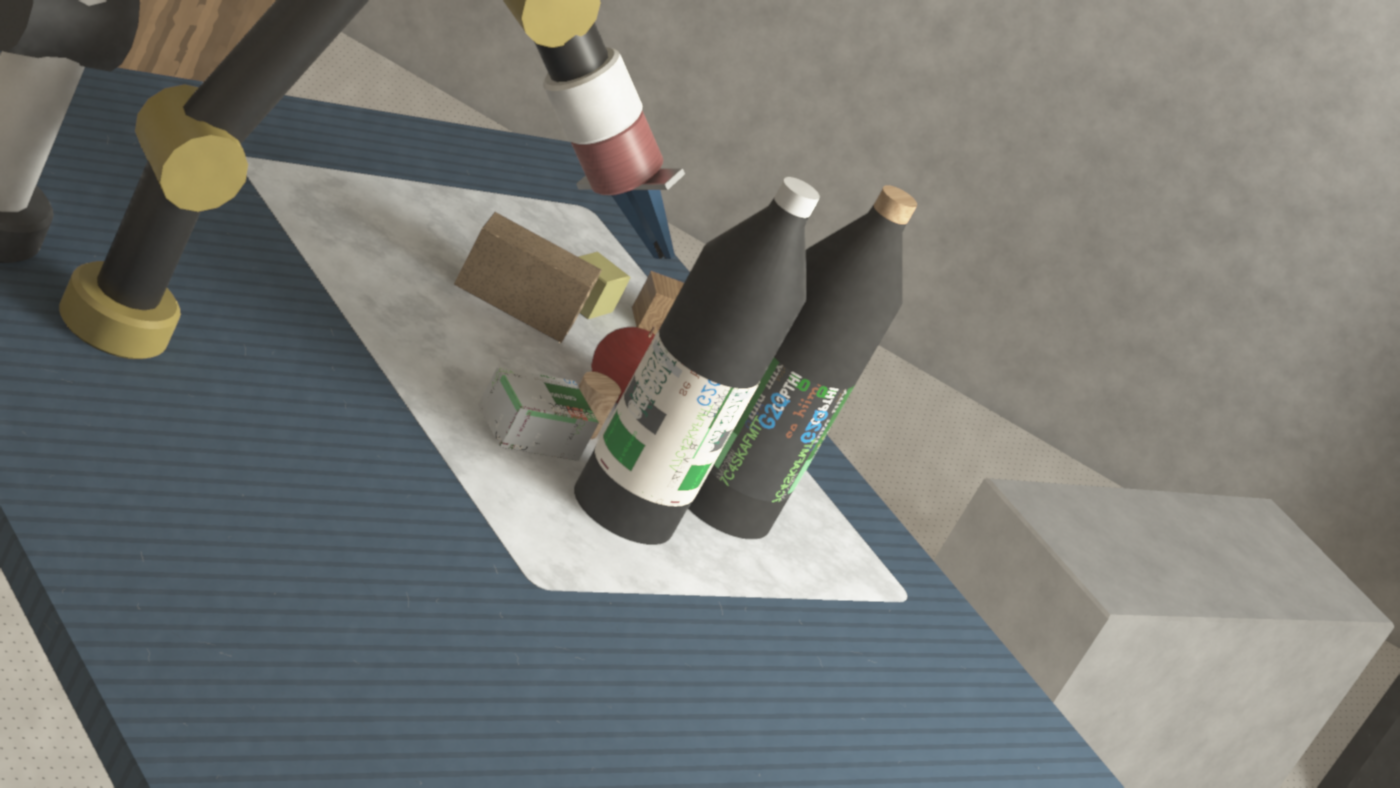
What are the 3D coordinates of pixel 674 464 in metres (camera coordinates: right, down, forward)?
(-0.020, 0.054, 2.181)

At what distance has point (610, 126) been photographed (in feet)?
7.263

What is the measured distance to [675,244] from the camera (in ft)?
16.670

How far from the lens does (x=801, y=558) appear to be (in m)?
2.320

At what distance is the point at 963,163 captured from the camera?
16.302 ft

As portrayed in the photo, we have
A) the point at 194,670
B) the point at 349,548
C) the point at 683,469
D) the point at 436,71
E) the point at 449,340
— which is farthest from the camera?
the point at 436,71

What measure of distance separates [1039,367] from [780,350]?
2.885 m

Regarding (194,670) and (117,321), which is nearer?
(194,670)

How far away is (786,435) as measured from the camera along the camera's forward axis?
7.390 feet

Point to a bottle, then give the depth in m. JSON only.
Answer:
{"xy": [700, 372], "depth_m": 2.144}

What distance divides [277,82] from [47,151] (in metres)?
0.213

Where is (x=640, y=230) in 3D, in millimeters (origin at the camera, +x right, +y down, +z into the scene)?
(-48, -133, 2295)

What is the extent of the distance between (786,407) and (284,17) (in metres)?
0.515

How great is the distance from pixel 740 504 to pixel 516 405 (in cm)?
20.2

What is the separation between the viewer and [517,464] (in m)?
2.232

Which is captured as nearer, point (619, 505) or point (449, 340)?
point (619, 505)

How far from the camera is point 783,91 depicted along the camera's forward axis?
5.007 m

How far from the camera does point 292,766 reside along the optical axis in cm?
177.9
